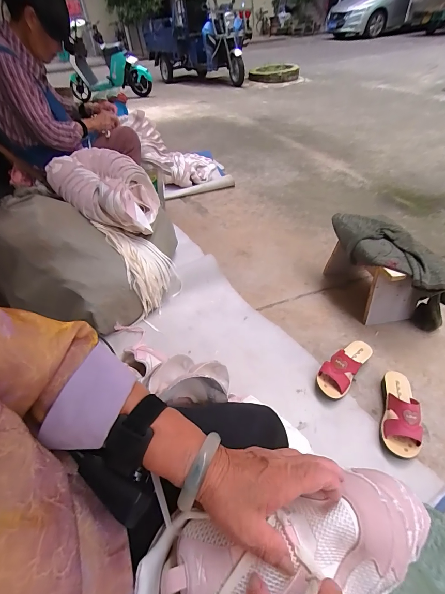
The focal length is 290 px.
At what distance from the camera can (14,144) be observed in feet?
3.604

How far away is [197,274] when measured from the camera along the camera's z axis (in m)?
1.145

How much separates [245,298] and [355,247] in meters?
0.403

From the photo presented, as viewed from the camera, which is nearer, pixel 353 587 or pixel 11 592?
pixel 11 592

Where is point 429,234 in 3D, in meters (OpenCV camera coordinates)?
(0.984, -0.303, 1.442)

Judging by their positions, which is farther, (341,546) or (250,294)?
(250,294)

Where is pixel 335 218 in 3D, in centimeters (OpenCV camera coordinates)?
(39.3, -27.8, 104.0)

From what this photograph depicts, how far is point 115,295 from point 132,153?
693 millimetres

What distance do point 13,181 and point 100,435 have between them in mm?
1303

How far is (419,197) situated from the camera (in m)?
1.665

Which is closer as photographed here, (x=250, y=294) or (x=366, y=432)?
(x=366, y=432)

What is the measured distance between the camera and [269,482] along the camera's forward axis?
24.7cm

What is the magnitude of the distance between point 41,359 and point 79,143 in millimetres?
1156

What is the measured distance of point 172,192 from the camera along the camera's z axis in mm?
1739

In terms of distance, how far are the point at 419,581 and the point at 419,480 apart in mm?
216

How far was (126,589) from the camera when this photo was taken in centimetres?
26.4

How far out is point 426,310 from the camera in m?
0.969

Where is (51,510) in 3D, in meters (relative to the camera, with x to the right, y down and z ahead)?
(-0.123, 0.153, 0.207)

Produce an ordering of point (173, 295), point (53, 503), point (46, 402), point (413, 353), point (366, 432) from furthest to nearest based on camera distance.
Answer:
point (173, 295) → point (413, 353) → point (366, 432) → point (46, 402) → point (53, 503)

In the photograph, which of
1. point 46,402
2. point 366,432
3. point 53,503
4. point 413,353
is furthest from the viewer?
point 413,353

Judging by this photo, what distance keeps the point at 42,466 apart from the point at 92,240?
825 mm

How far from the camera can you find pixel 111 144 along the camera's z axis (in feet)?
4.073

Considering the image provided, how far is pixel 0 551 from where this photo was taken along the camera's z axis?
0.163m
